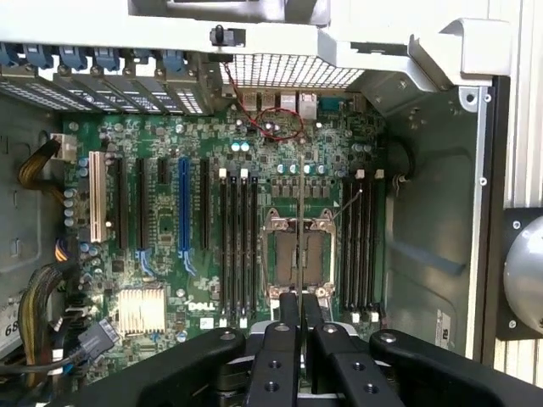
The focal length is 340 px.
Seen from the camera, in which direction would pushing the ram sideways never bring it nearer to the heatsink: right or left?
right
Scanning the photo from left to right, which object comes up first: the ram or the heatsink?
the heatsink
